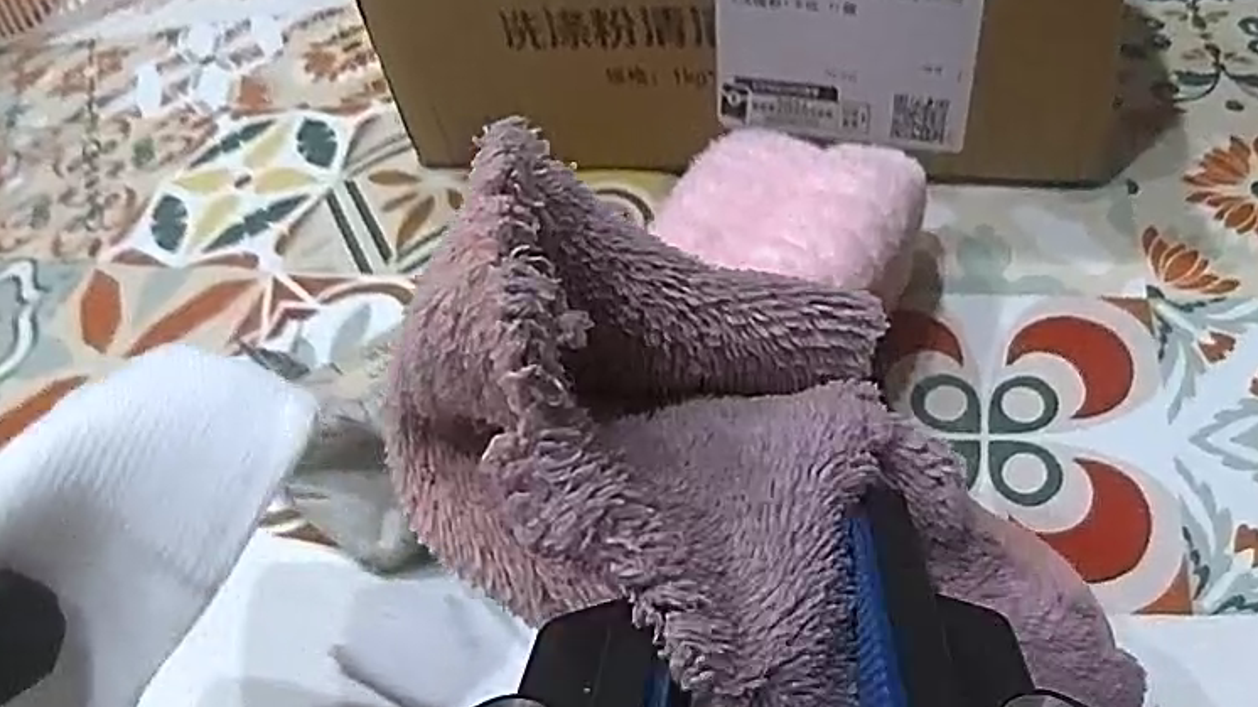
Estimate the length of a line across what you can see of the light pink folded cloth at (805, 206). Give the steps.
Actual span ~ 5.6 cm
Opposite edges: (682, 176), (917, 234)
Apparent span = sqrt((917 - 682)**2 + (234 - 176)**2) = 242 px
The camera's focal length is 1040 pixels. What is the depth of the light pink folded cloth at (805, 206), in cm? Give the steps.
Depth = focal length * actual span / apparent span = 1040 * 5.6 / 242 = 24.1 cm
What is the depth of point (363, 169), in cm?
35.7
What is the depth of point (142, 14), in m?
0.518
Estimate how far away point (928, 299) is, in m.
0.277
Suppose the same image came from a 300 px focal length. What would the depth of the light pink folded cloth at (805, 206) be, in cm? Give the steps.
Depth = focal length * actual span / apparent span = 300 * 5.6 / 242 = 6.9 cm
